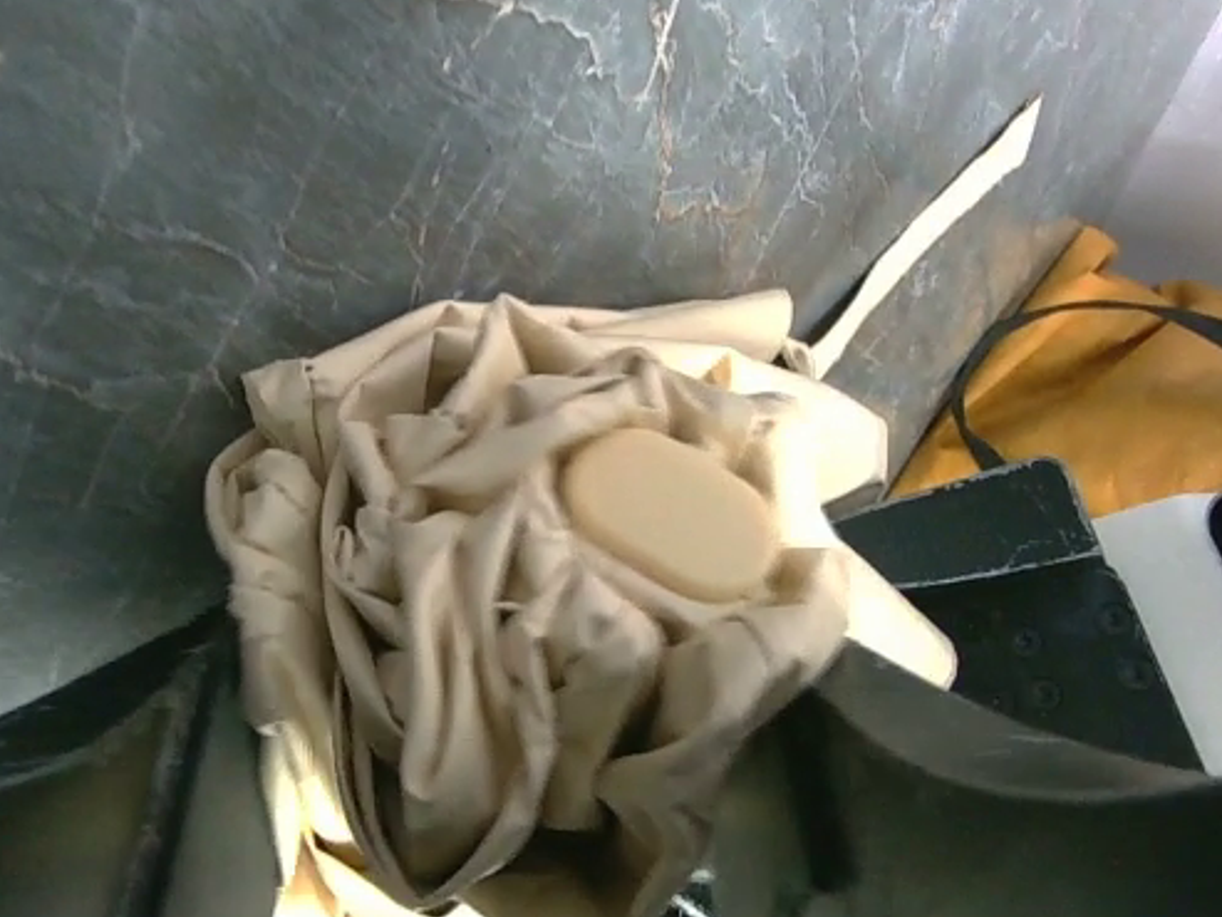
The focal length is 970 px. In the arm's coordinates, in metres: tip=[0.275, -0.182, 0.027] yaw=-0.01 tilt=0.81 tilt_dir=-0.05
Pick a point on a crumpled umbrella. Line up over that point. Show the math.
Crumpled umbrella: at (519, 640)
Spot straight below the gripper: (393, 486)
Offset right in the image ≈ -0.021 m (as if seen from straight overhead; perspective puts the point's pixel right of the landing spot)
Offset up in the image ≈ 0.040 m (as if seen from straight overhead; perspective puts the point's pixel below the landing spot)
Image right, in the arm's axes = (cos(yaw), sin(yaw)) = (cos(-0.01), sin(-0.01)) = (1.000, -0.010)
Image up, in the arm's axes = (-sin(yaw), cos(yaw)) = (0.010, 1.000)
Move = offset right × image right + offset up × image up = -0.021 × (1.000, -0.010) + 0.040 × (0.010, 1.000) = (-0.021, 0.040) m
New position = tip + move = (0.275, -0.182) + (-0.021, 0.040) = (0.254, -0.142) m
Distance to move = √((-0.021)² + 0.040²) = 0.045 m
Lined up to begin with (within 0.02 m)? 0.045 ≥ 0.02, so no
